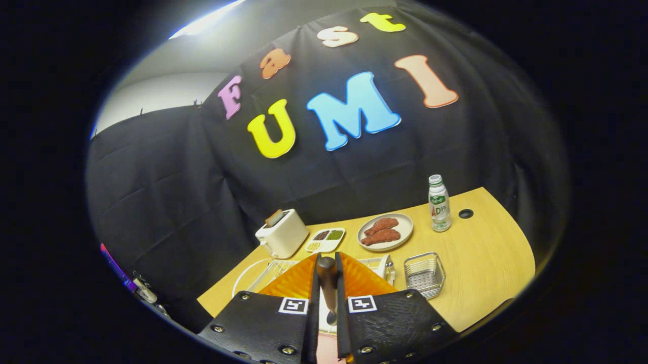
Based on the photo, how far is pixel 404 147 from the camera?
605 millimetres

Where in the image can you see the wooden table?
(481, 263)

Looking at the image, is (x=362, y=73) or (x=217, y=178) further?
(x=217, y=178)

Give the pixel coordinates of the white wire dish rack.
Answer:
(276, 270)

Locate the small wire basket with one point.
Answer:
(424, 275)

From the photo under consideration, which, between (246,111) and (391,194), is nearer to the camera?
(391,194)

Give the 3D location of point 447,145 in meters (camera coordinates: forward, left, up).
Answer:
(0.522, -0.475, 0.197)

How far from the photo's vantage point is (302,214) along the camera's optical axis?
93.5 centimetres

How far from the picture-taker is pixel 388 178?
2.237 ft

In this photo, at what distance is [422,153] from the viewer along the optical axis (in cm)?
58.1

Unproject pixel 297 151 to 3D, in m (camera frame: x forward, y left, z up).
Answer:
(0.805, 0.158, 0.212)

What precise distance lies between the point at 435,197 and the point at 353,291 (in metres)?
0.41

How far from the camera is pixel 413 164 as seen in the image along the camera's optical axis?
61.3 cm

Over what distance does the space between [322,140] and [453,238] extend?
26.96 inches

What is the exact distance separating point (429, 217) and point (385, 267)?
0.34 metres

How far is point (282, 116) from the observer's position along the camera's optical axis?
759mm

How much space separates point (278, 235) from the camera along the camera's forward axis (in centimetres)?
59.4

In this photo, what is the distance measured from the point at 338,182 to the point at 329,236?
29.3 centimetres

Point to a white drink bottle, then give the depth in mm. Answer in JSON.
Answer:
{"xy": [439, 203], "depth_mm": 377}

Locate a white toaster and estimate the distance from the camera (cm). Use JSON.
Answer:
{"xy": [282, 233], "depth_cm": 61.4}

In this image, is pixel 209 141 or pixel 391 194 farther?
pixel 209 141

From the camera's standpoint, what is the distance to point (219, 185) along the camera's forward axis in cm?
101.0

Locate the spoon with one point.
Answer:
[327, 285]
